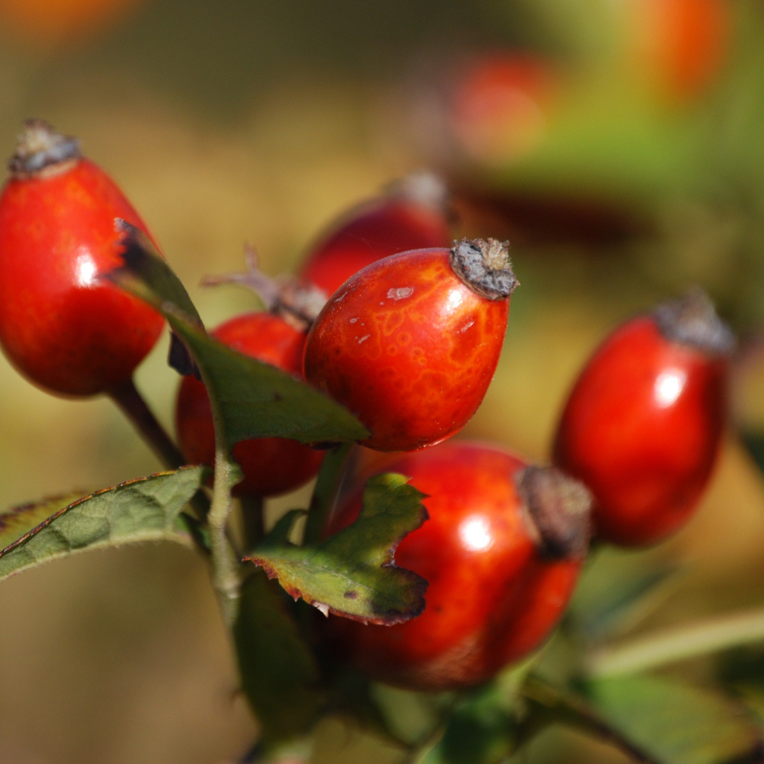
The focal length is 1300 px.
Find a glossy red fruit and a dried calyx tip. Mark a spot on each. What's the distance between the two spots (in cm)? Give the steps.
Glossy red fruit: at (475, 567), depth ≈ 7.5 cm
Dried calyx tip: at (555, 511), depth ≈ 7.5 cm
Difference across the image ≈ 0.6 cm
Depth difference = 7.5 − 7.5 = 0.0 cm
Distance = √(difference across the image² + depth difference²) = √(0.6² + 0.0²) = 0.6 cm
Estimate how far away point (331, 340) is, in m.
0.064
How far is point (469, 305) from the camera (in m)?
0.063
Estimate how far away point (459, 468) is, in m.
0.078
